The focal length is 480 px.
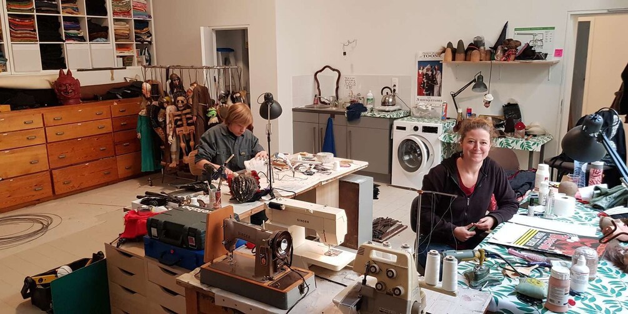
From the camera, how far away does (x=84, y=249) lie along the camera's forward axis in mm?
4316

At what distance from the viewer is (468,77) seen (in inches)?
230

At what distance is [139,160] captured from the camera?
21.9 ft

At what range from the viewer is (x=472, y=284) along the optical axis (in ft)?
6.36

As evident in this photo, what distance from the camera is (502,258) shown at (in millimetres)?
2137

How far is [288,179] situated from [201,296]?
1679mm

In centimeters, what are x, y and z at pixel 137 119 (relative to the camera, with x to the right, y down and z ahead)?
(-232, -49, 635)

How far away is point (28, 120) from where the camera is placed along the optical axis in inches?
211

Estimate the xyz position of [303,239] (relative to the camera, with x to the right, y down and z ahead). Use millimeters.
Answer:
(-51, 394, 2297)

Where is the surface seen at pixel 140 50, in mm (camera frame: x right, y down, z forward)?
(-2542, -1565, 7086)

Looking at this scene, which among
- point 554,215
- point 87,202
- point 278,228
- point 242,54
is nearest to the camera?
point 278,228

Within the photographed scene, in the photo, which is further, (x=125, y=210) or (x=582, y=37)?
(x=582, y=37)

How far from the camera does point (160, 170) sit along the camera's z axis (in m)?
7.01

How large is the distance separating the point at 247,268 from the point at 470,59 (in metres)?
4.42

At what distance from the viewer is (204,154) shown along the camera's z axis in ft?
13.2

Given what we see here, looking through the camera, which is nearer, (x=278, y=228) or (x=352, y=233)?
(x=278, y=228)

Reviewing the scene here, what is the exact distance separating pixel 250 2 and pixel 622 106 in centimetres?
426

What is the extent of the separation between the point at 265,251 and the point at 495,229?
1.32 m

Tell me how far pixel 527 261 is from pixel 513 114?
12.1 ft

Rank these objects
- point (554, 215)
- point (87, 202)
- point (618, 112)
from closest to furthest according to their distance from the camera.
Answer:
point (554, 215) → point (618, 112) → point (87, 202)

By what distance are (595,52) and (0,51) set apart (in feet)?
23.7

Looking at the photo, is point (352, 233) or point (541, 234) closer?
point (541, 234)

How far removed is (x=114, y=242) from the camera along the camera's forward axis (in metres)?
2.84
